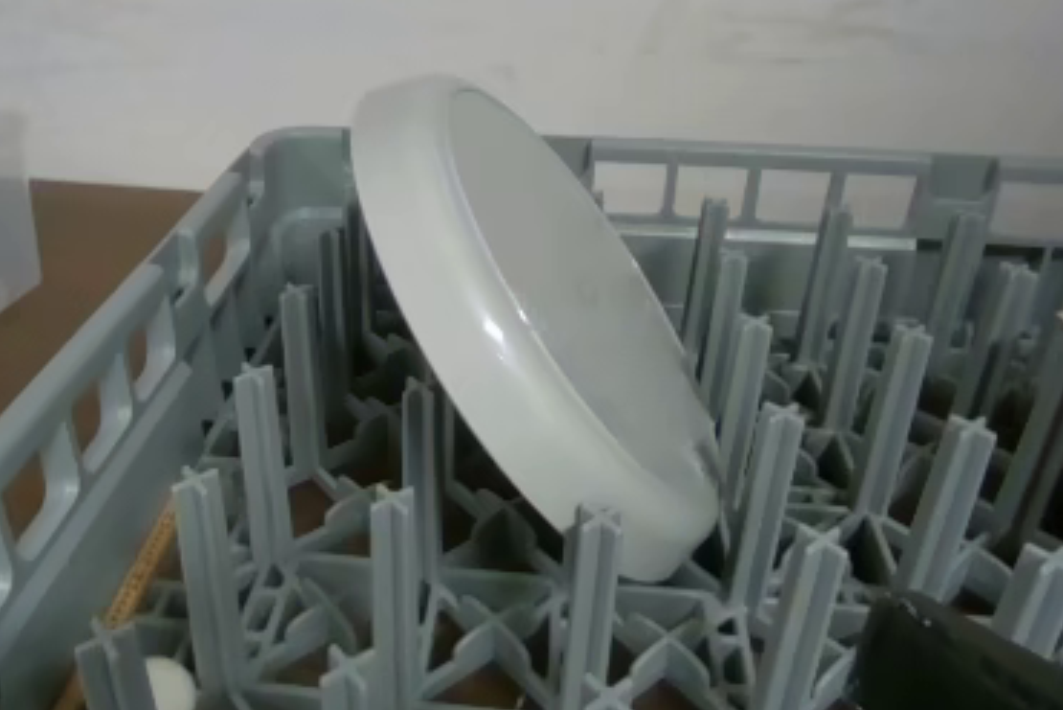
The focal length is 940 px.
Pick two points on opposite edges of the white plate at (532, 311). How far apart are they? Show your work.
Actual size ≈ 16.1 cm
Edges: (396, 85), (681, 561)
Size in the image = √((681 − 396)² + (561 − 85)²) = 555 px
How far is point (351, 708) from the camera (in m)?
0.198
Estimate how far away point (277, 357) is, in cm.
43.0
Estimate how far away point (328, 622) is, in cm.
30.0
